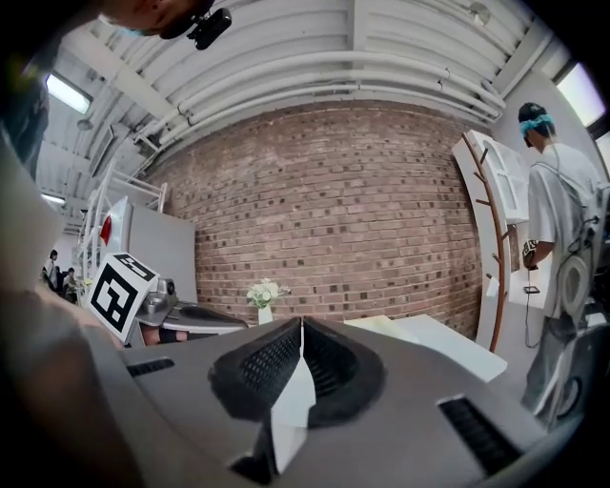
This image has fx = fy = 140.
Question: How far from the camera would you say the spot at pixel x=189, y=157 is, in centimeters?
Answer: 112.3

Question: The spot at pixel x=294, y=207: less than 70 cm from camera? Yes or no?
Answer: No.

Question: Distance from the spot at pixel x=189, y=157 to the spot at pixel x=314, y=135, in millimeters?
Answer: 1289

